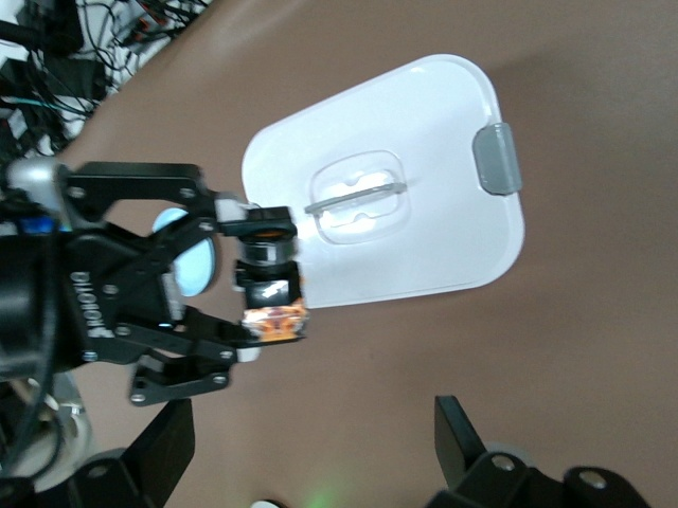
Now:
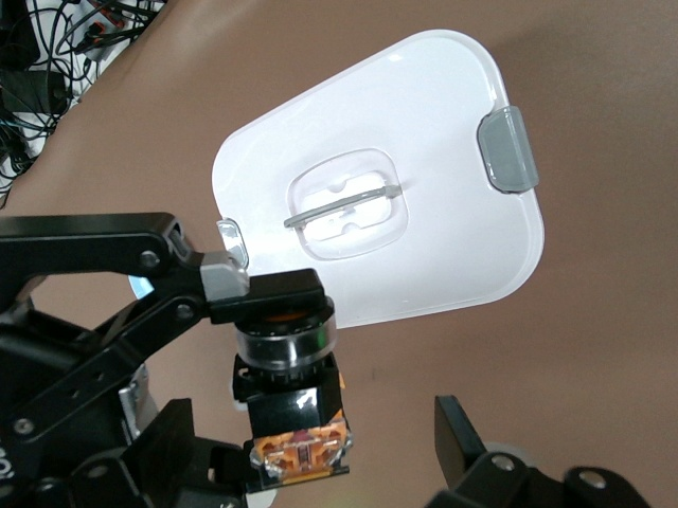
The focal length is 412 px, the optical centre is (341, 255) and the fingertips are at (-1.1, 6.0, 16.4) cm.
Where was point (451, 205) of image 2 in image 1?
[448, 203]
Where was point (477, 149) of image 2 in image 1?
[472, 157]
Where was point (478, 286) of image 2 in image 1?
[463, 273]
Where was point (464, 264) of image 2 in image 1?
[454, 253]
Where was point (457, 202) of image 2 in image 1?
[452, 200]
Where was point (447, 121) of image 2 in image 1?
[448, 131]
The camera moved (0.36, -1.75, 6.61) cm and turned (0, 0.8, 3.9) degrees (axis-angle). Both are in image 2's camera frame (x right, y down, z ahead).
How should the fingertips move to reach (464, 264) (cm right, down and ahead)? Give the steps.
Match in image 1: (454, 253)
Lens distortion: small
With the camera's turn undone = (454, 253) rotated by (0, -0.8, -3.9) degrees = (447, 246)
Disparity in y = 246 - 264 = -18 px
Pixels from centre = 246 - 255 = -9 px
Depth = (focal length * move down - pixels from centre * move ahead) / disparity = (412 * (-1.75) - (-9) * 6.61) / (-18) = (-721 - (-59.49)) / (-18) = -661.51 / (-18) = 36.8 cm
Right of the camera = (x - centre x) * depth / focal length = (464 - 341) * 36.8 / 412 = 11.0 cm
Down from the camera = (y - centre y) * depth / focal length = (264 - 255) * 36.8 / 412 = 0.8 cm
From the fingertips = (right, down, depth) - fingertips = (11.0, 0.8, 36.8) - (-1.1, 6.0, 16.4) = (12.1, -5.2, 20.4) cm
Is that point where the fingertips would close? no
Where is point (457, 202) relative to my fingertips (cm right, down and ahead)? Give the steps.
Match in image 1: (452, 200)
Lens distortion: small
With the camera's turn undone = (452, 200) rotated by (0, -0.8, -3.9) degrees = (442, 193)
Disparity in x = 442 - 457 = -15 px
Pixels from centre = 442 - 341 = 101 px
Depth = (focal length * move right - pixels from centre * move ahead) / disparity = (412 * 0.36 - 101 * 6.61) / (-15) = (148.32 - 667.61) / (-15) = -519.29 / (-15) = 34.6 cm
Right of the camera = (x - centre x) * depth / focal length = (457 - 341) * 34.6 / 412 = 9.7 cm
Down from the camera = (y - centre y) * depth / focal length = (202 - 255) * 34.6 / 412 = -4.5 cm
From the fingertips = (right, down, depth) - fingertips = (9.7, -4.5, 34.6) - (-1.1, 6.0, 16.4) = (10.8, -10.5, 18.2) cm
Is that point where the fingertips would close? no
